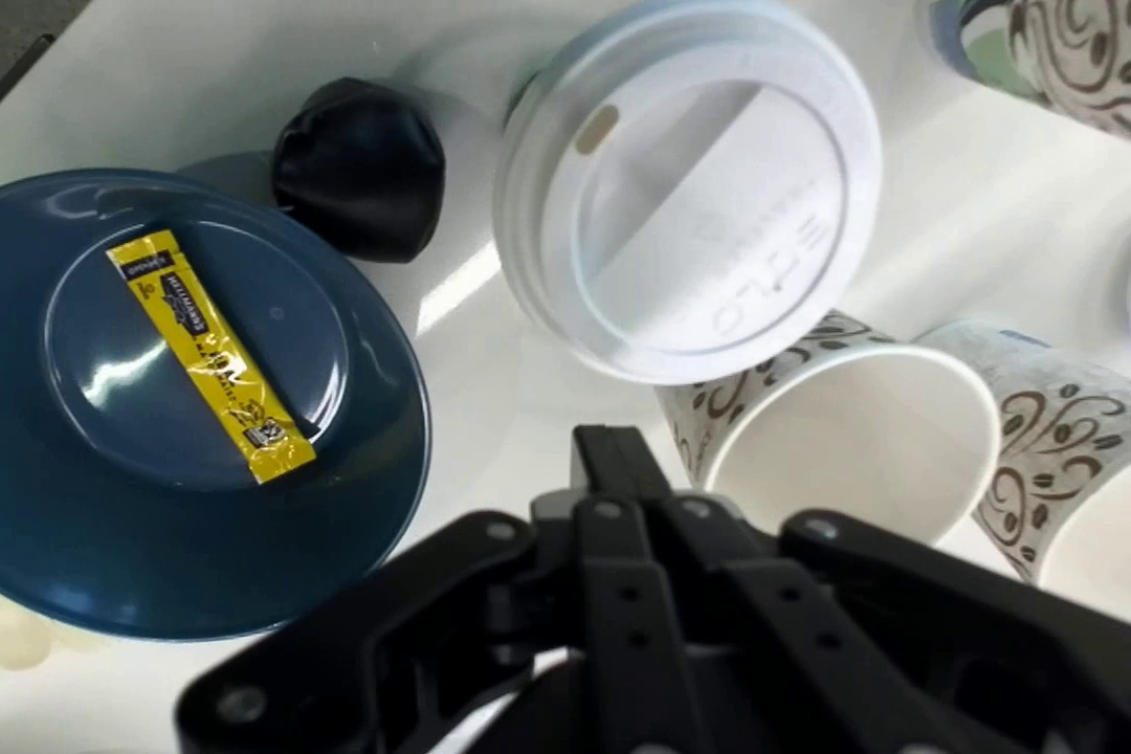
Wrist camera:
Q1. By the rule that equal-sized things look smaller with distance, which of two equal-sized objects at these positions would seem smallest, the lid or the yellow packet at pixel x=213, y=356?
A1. the yellow packet

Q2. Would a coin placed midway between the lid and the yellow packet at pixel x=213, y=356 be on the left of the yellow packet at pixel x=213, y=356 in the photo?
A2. no

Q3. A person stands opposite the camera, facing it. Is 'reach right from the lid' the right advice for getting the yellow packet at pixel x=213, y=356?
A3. yes

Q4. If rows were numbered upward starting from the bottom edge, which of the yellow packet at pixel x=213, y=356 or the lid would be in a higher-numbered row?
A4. the lid

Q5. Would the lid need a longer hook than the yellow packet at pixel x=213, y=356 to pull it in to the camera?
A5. no

